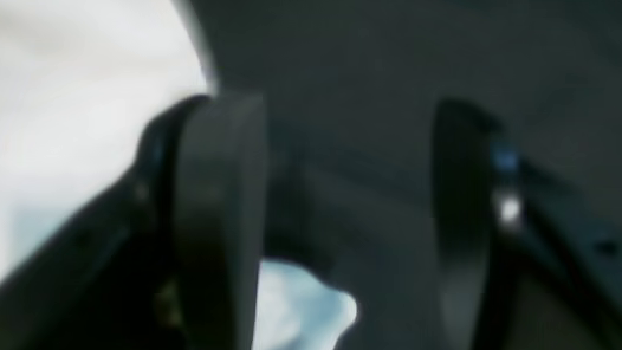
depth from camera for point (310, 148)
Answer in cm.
21.4

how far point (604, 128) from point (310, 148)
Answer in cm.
11.7

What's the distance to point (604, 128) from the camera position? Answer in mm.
244

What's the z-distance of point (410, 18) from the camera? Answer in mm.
218

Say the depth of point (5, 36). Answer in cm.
18.7

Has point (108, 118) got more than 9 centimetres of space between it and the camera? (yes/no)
yes

